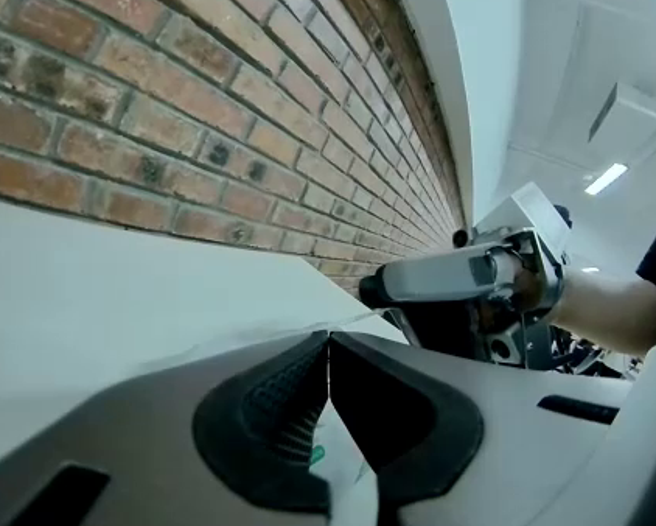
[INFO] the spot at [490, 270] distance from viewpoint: 15 centimeters
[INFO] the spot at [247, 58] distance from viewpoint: 26 centimeters
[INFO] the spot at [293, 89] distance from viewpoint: 35 centimeters
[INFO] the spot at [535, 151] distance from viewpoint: 277 centimeters
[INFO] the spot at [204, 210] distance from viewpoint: 36 centimeters
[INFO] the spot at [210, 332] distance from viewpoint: 25 centimeters
